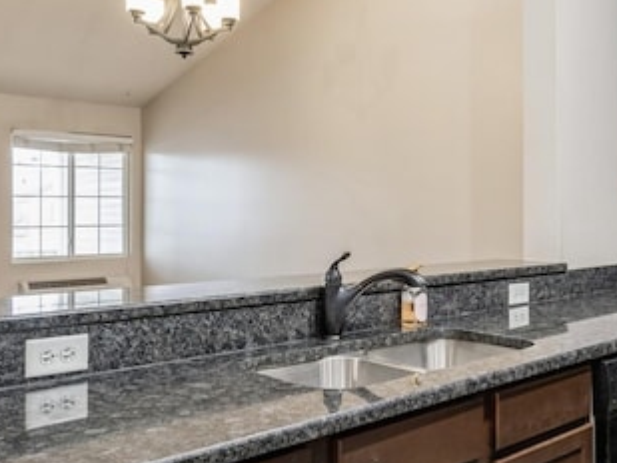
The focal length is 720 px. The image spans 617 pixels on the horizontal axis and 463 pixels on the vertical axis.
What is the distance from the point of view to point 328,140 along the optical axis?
16.5ft

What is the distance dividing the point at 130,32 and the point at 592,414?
5243 mm

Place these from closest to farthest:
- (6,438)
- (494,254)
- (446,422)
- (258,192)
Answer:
(6,438) < (446,422) < (494,254) < (258,192)

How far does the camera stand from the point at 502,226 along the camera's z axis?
12.5 feet

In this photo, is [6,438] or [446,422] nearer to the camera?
[6,438]

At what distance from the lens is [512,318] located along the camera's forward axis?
7.54 feet

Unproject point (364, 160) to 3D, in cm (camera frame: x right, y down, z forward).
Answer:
(37, -46, 470)

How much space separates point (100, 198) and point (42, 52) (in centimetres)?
178

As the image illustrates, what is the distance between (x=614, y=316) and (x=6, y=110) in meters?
6.27

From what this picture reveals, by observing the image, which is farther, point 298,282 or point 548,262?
point 548,262

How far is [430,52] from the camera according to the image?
4201 mm

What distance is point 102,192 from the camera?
7.69 meters

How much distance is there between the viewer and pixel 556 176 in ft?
9.02

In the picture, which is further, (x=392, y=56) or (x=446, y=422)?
(x=392, y=56)

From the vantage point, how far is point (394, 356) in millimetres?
2055

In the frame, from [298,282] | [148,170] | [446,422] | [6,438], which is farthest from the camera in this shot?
[148,170]

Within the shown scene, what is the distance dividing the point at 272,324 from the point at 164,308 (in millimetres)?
302

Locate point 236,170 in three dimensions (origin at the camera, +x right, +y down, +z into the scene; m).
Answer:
(-0.56, -0.49, 6.06)

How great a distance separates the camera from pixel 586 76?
285 centimetres

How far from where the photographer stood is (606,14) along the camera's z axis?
9.64ft

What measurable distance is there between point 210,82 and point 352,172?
87.4 inches

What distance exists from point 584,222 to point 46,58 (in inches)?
198

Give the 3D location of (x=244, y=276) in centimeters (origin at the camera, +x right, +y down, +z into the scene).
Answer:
(-49, 36, 589)
